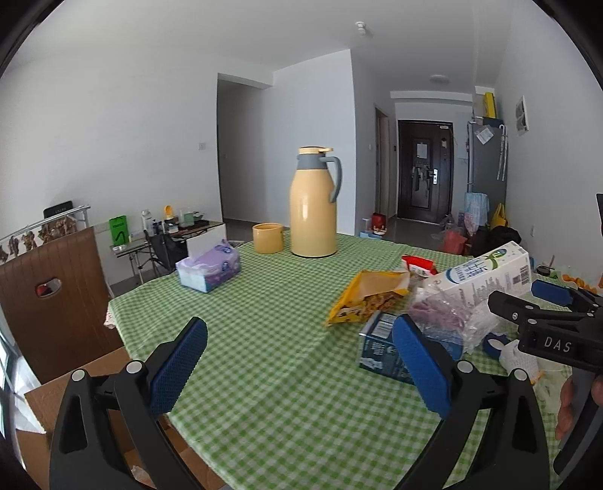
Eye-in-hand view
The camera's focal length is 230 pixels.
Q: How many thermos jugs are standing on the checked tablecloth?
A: There is one thermos jug on the tablecloth.
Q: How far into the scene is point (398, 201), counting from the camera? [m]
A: 4.59
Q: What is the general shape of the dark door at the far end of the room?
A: The door is rectangular.
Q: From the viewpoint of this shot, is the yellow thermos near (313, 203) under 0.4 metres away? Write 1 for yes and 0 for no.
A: 0
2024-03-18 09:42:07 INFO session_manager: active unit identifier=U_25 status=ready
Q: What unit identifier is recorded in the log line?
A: The recorded unit identifier is U_25.
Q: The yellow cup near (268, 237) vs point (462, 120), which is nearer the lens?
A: yellow cup near (268, 237)
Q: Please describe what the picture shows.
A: The picture shows a room with white walls in which a table with a checked cloth holds a thermos jug, a cup, a tissue pack and various packages, with black and blue gripper jaws in the foreground.
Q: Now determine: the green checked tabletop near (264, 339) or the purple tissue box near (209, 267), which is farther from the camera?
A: purple tissue box
